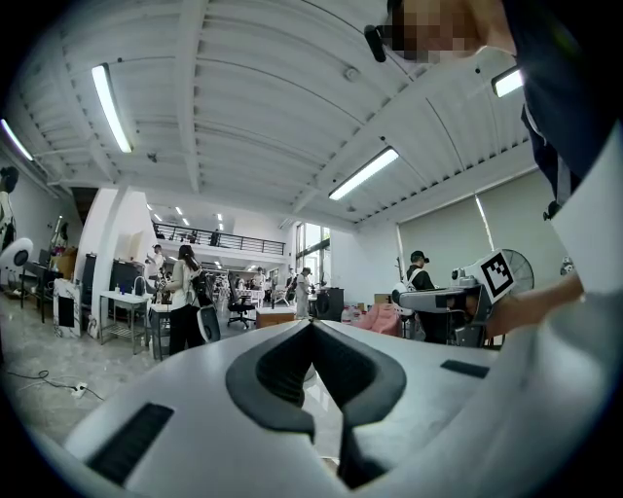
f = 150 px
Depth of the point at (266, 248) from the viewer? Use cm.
It's about 494.8 centimeters away.
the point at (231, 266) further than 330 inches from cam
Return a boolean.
False
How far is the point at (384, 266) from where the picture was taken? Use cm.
Maybe 322.5 centimeters.
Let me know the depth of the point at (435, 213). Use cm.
I'd estimate 251.7 centimeters.
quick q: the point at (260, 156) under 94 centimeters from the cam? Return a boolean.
False
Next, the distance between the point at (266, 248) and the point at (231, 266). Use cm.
~140.0 centimeters
